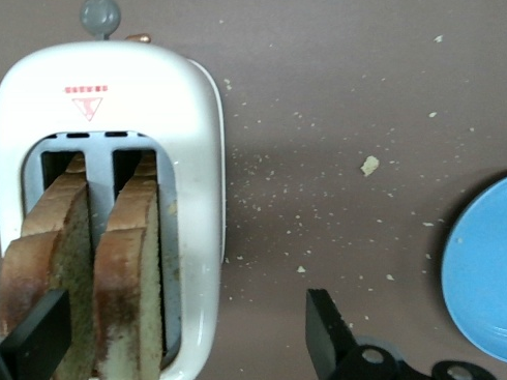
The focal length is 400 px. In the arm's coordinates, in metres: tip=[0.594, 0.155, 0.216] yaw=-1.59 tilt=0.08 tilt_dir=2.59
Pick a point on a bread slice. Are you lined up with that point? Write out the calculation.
Bread slice: at (49, 258)
Spot straight below the gripper: (201, 234)
Offset right in the picture ≈ -0.061 m
Offset up in the picture ≈ 0.014 m, ignoring height (the point only appears below the landing spot because of the viewpoint)
Picture right, in the arm's axes = (cos(yaw), sin(yaw)) = (cos(-1.59), sin(-1.59)) = (-0.019, -1.000)
Picture up, in the arm's axes = (-sin(yaw), cos(yaw)) = (1.000, -0.019)
Move = offset right × picture right + offset up × picture up = -0.061 × (-0.019, -1.000) + 0.014 × (1.000, -0.019) = (0.015, 0.061) m
New position = tip + move = (0.594, 0.155) + (0.015, 0.061) = (0.609, 0.216) m
Distance to move = √(0.015² + 0.061²) = 0.063 m
Lined up (within 0.02 m)? 0.063 ≥ 0.02, so no
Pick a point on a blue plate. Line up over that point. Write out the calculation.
Blue plate: at (493, 258)
Spot straight below the gripper: (201, 234)
Offset right in the picture ≈ 0.273 m
Offset up in the picture ≈ -0.089 m
Picture right, in the arm's axes = (cos(yaw), sin(yaw)) = (cos(-1.59), sin(-1.59)) = (-0.019, -1.000)
Picture up, in the arm's axes = (-sin(yaw), cos(yaw)) = (1.000, -0.019)
Move = offset right × picture right + offset up × picture up = 0.273 × (-0.019, -1.000) + (-0.089) × (1.000, -0.019) = (-0.094, -0.271) m
New position = tip + move = (0.594, 0.155) + (-0.094, -0.271) = (0.500, -0.116) m
Distance to move = √((-0.094)² + (-0.271)²) = 0.287 m
Lined up to begin with (within 0.02 m)? 0.287 ≥ 0.02, so no
